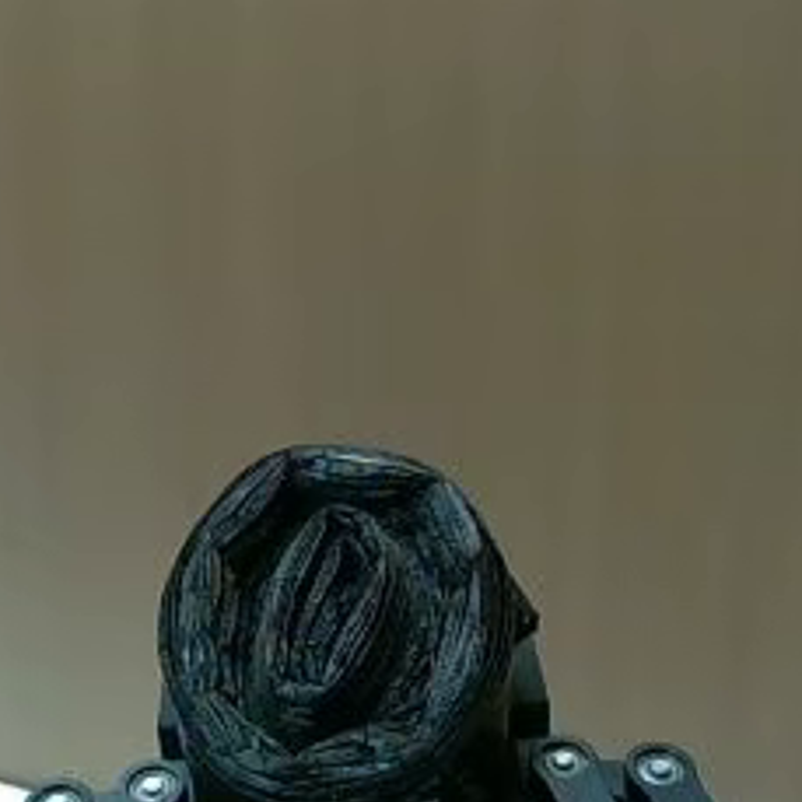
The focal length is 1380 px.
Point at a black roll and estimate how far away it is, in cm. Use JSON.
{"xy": [341, 611], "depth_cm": 13.4}
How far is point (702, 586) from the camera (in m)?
0.49
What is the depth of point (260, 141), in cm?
51.0
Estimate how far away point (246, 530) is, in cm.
14.1
